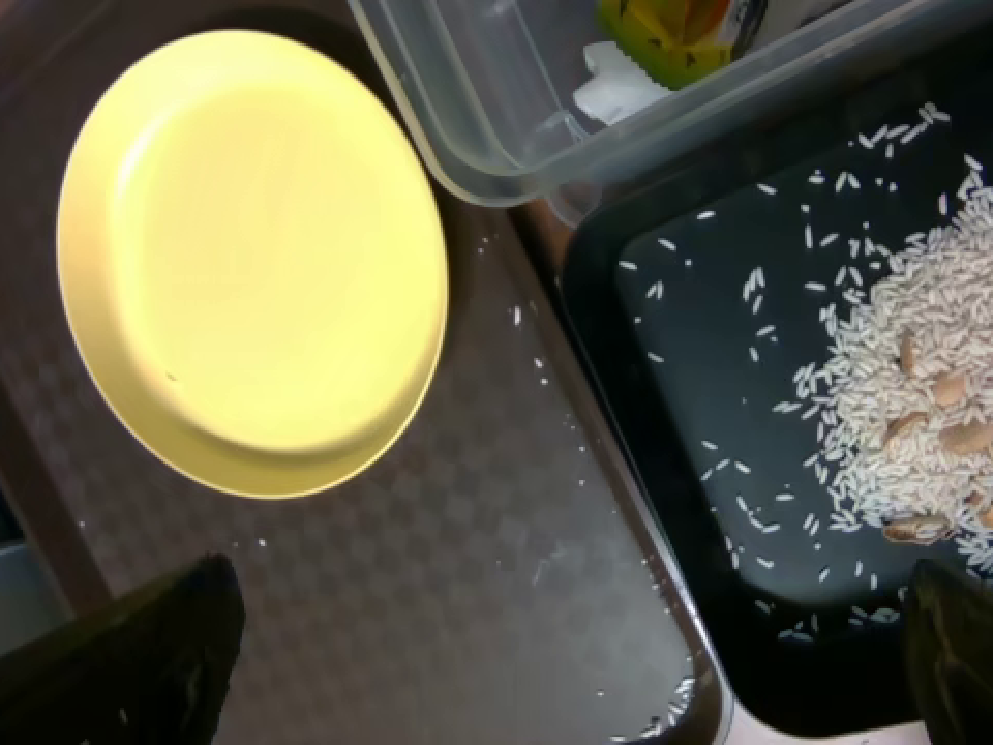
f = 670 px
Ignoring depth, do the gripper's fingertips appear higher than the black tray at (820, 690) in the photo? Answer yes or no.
Yes.

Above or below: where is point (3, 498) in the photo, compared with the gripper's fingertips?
Above.

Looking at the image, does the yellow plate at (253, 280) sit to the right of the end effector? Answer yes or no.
No.

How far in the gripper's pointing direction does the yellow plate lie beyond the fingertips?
20.4 cm.

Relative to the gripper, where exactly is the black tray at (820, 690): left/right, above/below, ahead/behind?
Right: 9.5 cm, down: 13.9 cm and forward: 10.4 cm.

